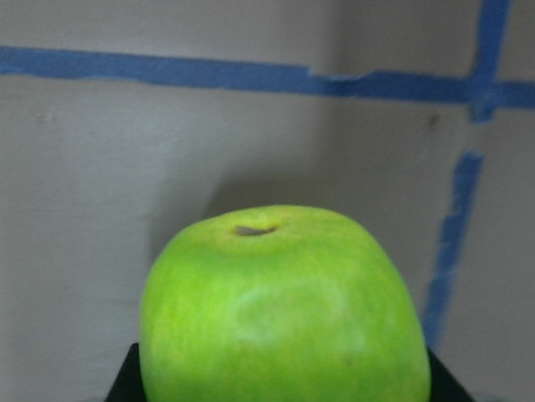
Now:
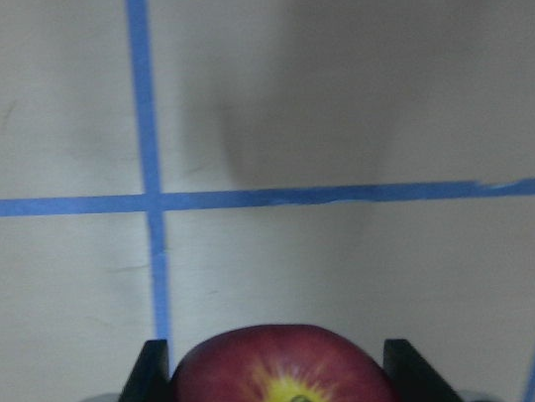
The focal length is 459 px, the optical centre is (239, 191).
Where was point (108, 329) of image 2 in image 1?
out of view
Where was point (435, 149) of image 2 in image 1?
[241, 6]
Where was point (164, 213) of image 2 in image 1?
out of view
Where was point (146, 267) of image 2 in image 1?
out of view
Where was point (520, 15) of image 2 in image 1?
out of view
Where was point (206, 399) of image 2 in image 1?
moved
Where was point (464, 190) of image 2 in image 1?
[287, 79]
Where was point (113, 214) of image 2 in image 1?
out of view
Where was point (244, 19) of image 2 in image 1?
out of view
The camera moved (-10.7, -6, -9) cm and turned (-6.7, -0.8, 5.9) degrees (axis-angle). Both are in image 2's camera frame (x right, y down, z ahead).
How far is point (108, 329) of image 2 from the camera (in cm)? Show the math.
Same point in image 1: out of view, so can't triangulate
Depth ≈ 28.0 cm
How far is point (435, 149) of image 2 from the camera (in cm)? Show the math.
Same point in image 1: (241, 6)
Lens distortion: small
With the camera's turn undone = (241, 6) rotated by (6.7, 0.8, -5.9) degrees = (225, -59)
Disparity in x = 225 - 435 = -210 px
Pixels from centre = 225 - 239 = -14 px
Depth = (focal length * move right - pixels from centre * move ahead) / disparity = (459 * (-10.7) - (-14) * (-9)) / (-210) = (-4911.3 - 126) / (-210) = -5037.3 / (-210) = 24.0 cm
